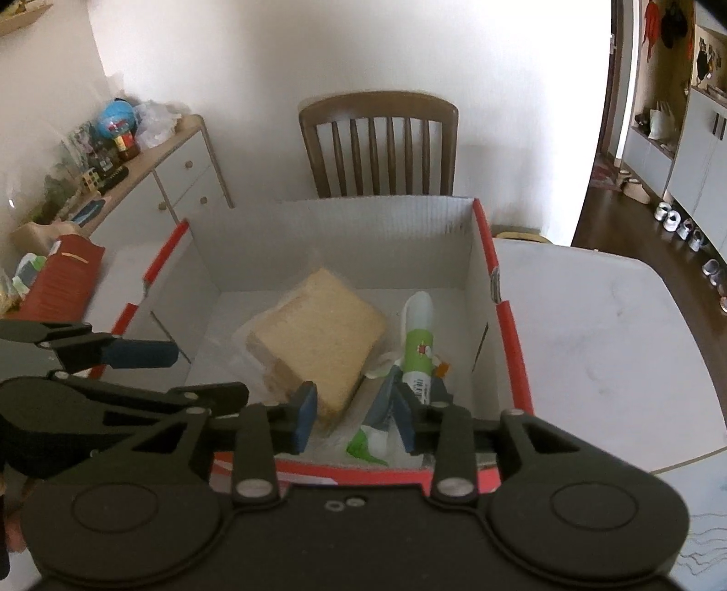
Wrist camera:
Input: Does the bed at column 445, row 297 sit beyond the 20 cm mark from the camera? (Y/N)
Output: The camera can't see the bed from here.
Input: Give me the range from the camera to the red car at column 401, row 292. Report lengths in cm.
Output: I don't see the red car anywhere in the frame.
Input: Find a wooden chair. Give the pixel, then the depth in cm.
Output: column 382, row 144, 96.9 cm
Input: Locate the white cardboard box and estimate the distance from the camera (cm).
Output: column 327, row 240, 31.0 cm
